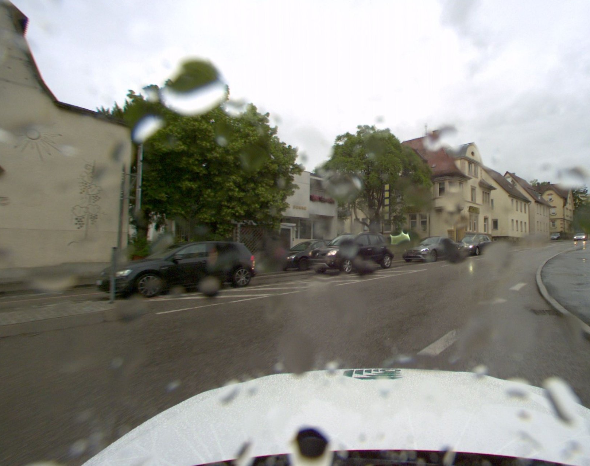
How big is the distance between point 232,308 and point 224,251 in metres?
4.09

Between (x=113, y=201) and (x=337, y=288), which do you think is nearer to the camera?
(x=337, y=288)

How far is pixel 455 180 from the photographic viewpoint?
3546 cm

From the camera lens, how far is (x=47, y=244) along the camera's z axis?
15520mm

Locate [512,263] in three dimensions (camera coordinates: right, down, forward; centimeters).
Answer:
(1009, 141, 1472)

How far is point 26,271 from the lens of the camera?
15096 millimetres

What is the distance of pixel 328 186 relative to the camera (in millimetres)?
33994

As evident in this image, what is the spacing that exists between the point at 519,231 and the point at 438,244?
39.4 m

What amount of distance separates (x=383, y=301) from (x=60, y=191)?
13873 mm

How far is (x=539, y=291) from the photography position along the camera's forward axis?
7843mm

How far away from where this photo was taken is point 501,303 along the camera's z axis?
6.72 m

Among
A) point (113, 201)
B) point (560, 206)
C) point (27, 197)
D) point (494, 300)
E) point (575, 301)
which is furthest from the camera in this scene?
point (560, 206)

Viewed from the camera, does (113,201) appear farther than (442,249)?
No

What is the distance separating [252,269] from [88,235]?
8205 mm

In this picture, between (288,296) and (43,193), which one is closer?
(288,296)

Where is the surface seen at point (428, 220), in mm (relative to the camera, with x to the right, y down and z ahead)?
(15157, -1394, 37719)

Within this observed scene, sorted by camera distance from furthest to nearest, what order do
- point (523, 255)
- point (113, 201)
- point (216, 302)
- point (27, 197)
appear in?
point (523, 255)
point (113, 201)
point (27, 197)
point (216, 302)

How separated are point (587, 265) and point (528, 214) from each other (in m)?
48.9

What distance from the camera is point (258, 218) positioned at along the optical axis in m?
24.1

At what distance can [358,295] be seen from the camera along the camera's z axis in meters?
8.39

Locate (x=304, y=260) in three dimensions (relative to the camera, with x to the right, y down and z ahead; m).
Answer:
(0.61, 1.34, 17.62)

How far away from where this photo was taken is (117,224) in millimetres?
16873

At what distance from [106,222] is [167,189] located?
3360 mm
